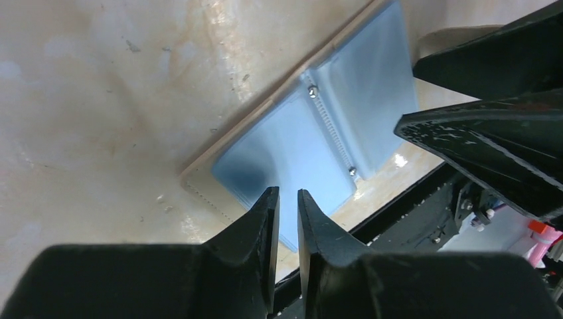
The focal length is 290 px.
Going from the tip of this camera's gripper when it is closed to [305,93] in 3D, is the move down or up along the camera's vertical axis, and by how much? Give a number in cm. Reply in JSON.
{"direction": "up", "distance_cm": 5.4}

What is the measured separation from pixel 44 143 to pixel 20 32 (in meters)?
0.036

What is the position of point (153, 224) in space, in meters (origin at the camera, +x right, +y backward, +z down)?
(-0.064, -0.136, 0.031)

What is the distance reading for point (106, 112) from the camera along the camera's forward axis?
0.348ft

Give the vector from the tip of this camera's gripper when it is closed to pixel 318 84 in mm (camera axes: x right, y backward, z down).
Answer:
(17, -2, -59)

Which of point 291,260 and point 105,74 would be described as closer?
point 105,74

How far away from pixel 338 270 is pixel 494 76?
0.578 ft

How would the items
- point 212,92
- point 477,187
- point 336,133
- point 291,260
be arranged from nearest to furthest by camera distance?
point 212,92, point 336,133, point 291,260, point 477,187

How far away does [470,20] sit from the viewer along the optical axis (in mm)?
205

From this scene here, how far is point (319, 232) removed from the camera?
3.45 inches

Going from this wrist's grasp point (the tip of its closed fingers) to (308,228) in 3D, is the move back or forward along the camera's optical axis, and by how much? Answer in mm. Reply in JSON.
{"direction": "back", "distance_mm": 57}

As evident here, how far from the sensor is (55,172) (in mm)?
105

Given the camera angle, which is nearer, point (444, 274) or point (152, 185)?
point (444, 274)

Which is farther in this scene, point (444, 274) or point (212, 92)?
point (212, 92)

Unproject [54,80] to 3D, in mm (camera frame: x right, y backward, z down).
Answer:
(-77, -94, -26)

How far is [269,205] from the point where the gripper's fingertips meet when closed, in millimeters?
35

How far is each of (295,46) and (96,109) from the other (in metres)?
0.089

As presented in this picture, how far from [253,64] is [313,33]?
0.035m

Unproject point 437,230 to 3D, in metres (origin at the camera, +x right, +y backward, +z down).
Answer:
(0.176, -0.332, 0.083)

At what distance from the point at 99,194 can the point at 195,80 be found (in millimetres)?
61

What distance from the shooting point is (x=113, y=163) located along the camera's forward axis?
0.115 m

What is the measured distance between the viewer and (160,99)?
115mm

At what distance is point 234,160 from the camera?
142mm

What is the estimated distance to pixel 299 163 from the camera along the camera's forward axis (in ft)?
0.543

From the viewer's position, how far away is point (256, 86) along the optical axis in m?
0.135

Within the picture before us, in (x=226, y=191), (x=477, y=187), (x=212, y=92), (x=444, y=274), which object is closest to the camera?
(x=444, y=274)

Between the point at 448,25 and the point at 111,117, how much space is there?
0.211 m
